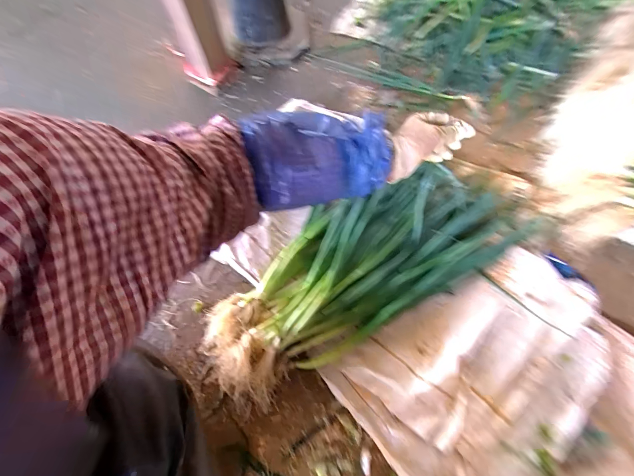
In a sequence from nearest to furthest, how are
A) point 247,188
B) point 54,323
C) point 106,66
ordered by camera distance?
point 54,323, point 247,188, point 106,66

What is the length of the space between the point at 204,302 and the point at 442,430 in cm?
58.0

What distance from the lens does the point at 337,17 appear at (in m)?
0.983

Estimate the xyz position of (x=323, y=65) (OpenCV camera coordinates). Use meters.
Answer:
(0.024, -0.636, 0.992)

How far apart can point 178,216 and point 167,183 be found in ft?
0.090

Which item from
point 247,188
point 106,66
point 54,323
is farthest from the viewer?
point 106,66

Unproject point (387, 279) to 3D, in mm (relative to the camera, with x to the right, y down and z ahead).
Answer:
(161, 95, 610)

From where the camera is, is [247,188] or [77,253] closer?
[77,253]

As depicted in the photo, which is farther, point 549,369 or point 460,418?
point 549,369

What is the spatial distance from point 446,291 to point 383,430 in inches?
13.05

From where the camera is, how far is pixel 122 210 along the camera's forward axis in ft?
0.593

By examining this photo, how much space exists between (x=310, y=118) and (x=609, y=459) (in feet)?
2.719

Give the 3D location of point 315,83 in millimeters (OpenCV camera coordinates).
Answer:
(-6, -544, 943)

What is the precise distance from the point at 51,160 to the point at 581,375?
0.901 metres

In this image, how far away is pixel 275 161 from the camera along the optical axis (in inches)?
12.47

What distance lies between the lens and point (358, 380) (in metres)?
0.580

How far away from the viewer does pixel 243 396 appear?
0.583 m

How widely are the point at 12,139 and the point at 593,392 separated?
3.066 ft

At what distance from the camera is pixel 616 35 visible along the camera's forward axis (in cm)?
81.1

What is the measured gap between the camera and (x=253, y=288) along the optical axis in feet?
2.149

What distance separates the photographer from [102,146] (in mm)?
180

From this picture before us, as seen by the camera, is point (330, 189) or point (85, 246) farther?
point (330, 189)

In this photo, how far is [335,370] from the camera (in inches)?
23.19
